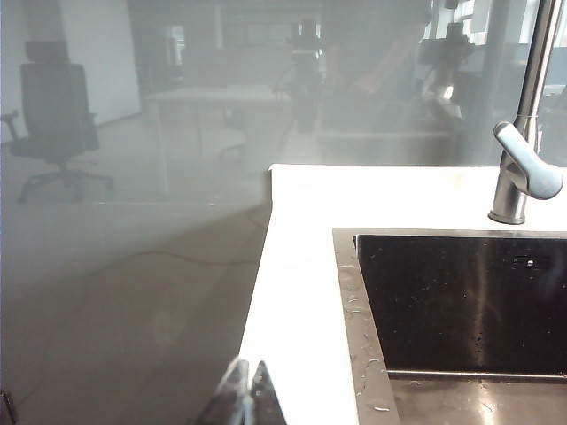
Input: Camera-to-black sink seen at (461, 302) range in millimetres?
Output: 524 millimeters
Input: i need the depth for the steel gooseneck faucet seen at (523, 159)
[millimetres]
Output: 474 millimeters
Input: Can you see whether pixel (122, 30) or pixel (201, 220) is farther from the camera?
Output: Pixel (201, 220)
Input: Quick check: how far is the steel gooseneck faucet seen at (523, 159) from pixel (120, 38) in millimetres?
Output: 551 millimeters
Input: What is the depth value of pixel (22, 28) in millimetres?
Output: 563 millimeters
